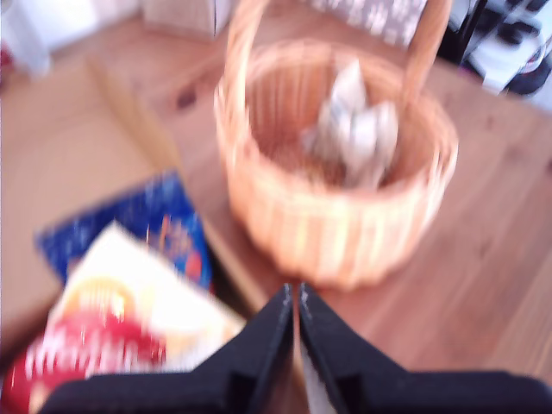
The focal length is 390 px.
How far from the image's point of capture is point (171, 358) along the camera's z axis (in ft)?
0.886

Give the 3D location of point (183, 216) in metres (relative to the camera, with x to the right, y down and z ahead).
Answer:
(-0.078, 0.004, 0.310)

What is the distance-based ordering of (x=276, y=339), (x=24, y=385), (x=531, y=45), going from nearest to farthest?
(x=276, y=339)
(x=24, y=385)
(x=531, y=45)

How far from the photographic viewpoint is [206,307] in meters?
0.287

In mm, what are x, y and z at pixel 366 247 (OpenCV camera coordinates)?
(65, 28, 300)

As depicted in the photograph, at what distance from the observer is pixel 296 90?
0.404 meters

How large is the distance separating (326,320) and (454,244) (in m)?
0.329

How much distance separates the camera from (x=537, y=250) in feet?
1.272

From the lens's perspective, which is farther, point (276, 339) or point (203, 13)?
point (203, 13)

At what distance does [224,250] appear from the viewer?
1.003ft

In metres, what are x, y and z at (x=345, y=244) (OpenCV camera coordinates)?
(0.046, 0.024, 0.285)

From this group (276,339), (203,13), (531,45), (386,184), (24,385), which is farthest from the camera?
(531,45)

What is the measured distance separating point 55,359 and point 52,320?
3.0cm

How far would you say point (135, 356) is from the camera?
0.268 meters

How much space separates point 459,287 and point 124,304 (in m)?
0.289

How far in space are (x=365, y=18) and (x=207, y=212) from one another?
42.0cm

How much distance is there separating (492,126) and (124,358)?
48.1cm

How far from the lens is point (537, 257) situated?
0.383m

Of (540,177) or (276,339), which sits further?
(540,177)

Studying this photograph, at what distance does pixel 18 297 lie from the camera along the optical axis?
29.0 cm

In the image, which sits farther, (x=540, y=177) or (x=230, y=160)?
(x=540, y=177)

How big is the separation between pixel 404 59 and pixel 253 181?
1.333 ft

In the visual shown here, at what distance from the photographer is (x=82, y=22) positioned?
58.0cm
